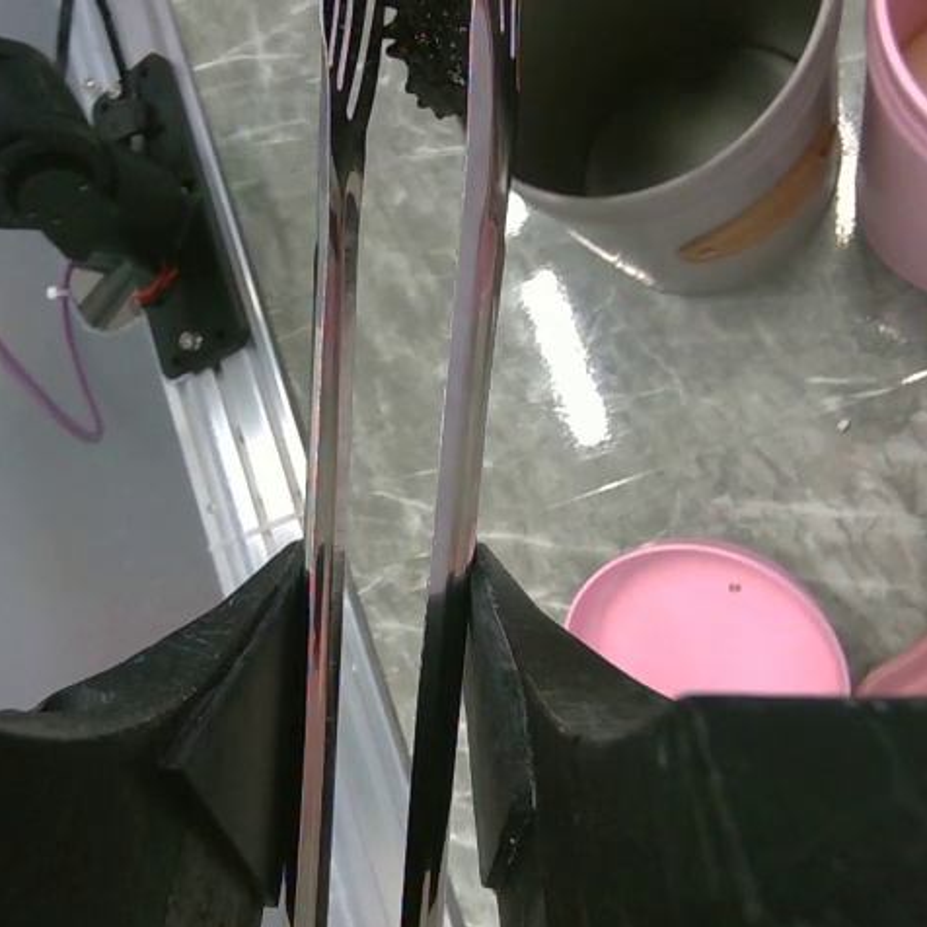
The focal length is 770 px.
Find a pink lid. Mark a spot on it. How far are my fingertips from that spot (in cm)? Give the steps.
Where the fingertips would meet: at (386, 558), depth ≈ 14.9 cm
Pink lid: at (700, 618), depth ≈ 32.9 cm
Ahead = object depth − fingertip depth = 32.9 − 14.9 = 18.0 cm
Right of the fingertips ≈ 12.9 cm
Down from the fingertips ≈ 4.8 cm
Total distance = √(ahead² + right² + down²) = √(18.0² + 12.9² + 4.8²) = 22.7 cm
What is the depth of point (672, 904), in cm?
3.4
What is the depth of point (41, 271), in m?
0.552
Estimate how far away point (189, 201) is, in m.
0.458
